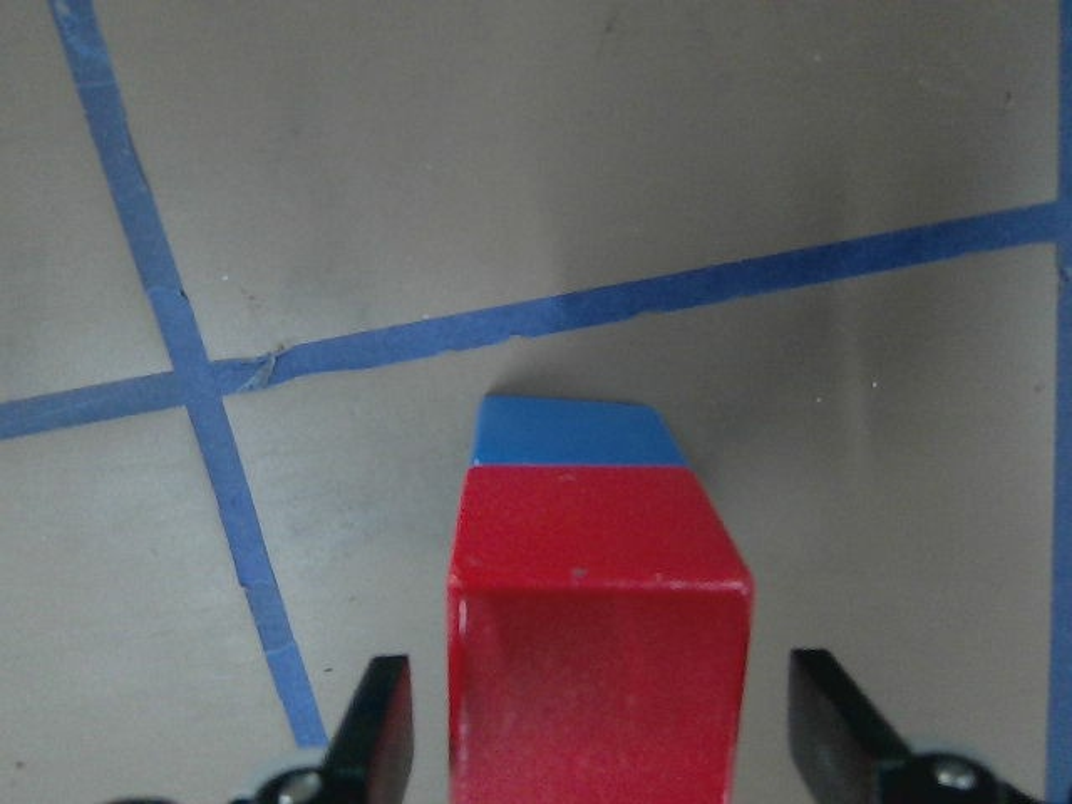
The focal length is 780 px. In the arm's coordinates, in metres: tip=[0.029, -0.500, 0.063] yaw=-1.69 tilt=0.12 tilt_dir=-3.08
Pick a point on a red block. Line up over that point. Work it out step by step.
Red block: pixel (600, 585)
Where the gripper would land: (596, 682)
Gap right in the image ≈ -0.001 m
Gap up in the image ≈ 0.037 m
Image right, in the arm's axes = (cos(yaw), sin(yaw)) = (cos(-1.69), sin(-1.69)) = (-0.119, -0.993)
Image up, in the arm's axes = (-sin(yaw), cos(yaw)) = (0.993, -0.119)
Move = gap right * image right + gap up * image up = -0.001 * (-0.119, -0.993) + 0.037 * (0.993, -0.119) = (0.037, -0.003) m
Goal = tip + move = (0.029, -0.500) + (0.037, -0.003) = (0.066, -0.503) m
Length of the move = sqrt(0.037^2 + (-0.003)^2) = 0.037 m
Already lined up (within 0.02 m)? 0.037 >= 0.02, so no
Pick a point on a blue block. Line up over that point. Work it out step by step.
Blue block: pixel (523, 431)
Where the gripper would land: (596, 682)
Gap right in the image ≈ -0.013 m
Gap up in the image ≈ 0.044 m
Image right, in the arm's axes = (cos(yaw), sin(yaw)) = (cos(-1.69), sin(-1.69)) = (-0.119, -0.993)
Image up, in the arm's axes = (-sin(yaw), cos(yaw)) = (0.993, -0.119)
Move = gap right * image right + gap up * image up = -0.013 * (-0.119, -0.993) + 0.044 * (0.993, -0.119) = (0.045, 0.008) m
Goal = tip + move = (0.029, -0.500) + (0.045, 0.008) = (0.074, -0.492) m
Length of the move = sqrt(0.045^2 + 0.008^2) = 0.046 m
Already lined up (within 0.02 m)? 0.046 >= 0.02, so no
